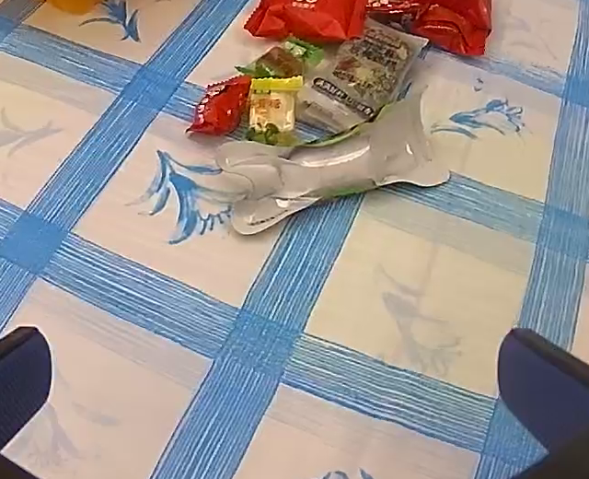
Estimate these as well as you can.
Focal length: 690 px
Query: What distance is the flat printed packet at (367, 77) from the camera at? Report lengths in inches.
Result: Roughly 13.9 inches.
Query: How much distance lies between the spot at (431, 289) and the flat printed packet at (367, 77), point to point? Report lengths in inches.
Result: Roughly 4.7 inches.
Query: Checking: how far is the spot at (200, 92) from my camera right now? Report lengths in inches.
Result: Roughly 14.4 inches.
Query: i need the depth for the tabletop at (73, 156)
Report lengths in inches.
Result: Roughly 13.3 inches.
